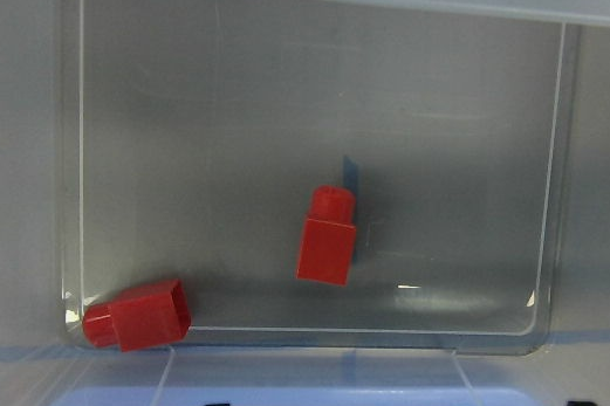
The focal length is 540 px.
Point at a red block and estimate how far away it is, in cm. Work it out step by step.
Pixel: (149, 315)
Edge pixels: (128, 289), (143, 348)
Size in the image = √((143 - 128)² + (348 - 289)²) = 61 px
Actual size ≈ 3.8 cm
Depth = focal length × actual size / size in the image = 540 × 3.8 / 61 = 33.6 cm
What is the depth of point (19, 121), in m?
0.326
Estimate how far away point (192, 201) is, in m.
0.344
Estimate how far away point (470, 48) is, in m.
0.353
